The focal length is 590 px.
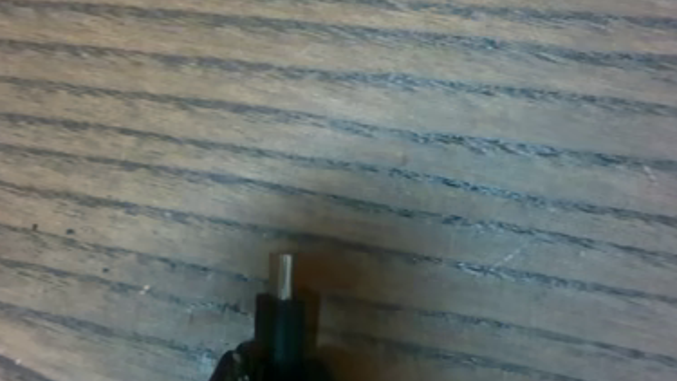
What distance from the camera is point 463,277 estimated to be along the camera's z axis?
0.10 meters

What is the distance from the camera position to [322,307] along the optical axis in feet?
0.34

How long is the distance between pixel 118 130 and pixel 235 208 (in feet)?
0.09

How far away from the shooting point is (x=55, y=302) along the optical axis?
0.340 ft

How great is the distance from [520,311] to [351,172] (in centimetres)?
3.8

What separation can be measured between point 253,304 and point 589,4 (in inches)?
3.28

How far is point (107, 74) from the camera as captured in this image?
0.11m

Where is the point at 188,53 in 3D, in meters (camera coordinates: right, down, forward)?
(-0.029, -0.027, 0.112)

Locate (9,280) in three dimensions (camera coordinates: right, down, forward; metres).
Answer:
(-0.061, 0.017, 0.104)

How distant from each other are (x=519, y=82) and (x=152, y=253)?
7.4cm

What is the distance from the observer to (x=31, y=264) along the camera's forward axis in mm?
105

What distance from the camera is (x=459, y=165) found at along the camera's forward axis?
10.7 centimetres

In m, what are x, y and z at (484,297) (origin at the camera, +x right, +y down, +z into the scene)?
(0.025, 0.018, 0.104)

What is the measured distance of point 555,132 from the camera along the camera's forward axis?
0.11 m

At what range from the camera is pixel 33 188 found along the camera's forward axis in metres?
0.11

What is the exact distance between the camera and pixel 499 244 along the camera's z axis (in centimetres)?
10.5

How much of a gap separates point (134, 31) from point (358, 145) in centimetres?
5.0

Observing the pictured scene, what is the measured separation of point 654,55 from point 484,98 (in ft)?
0.10
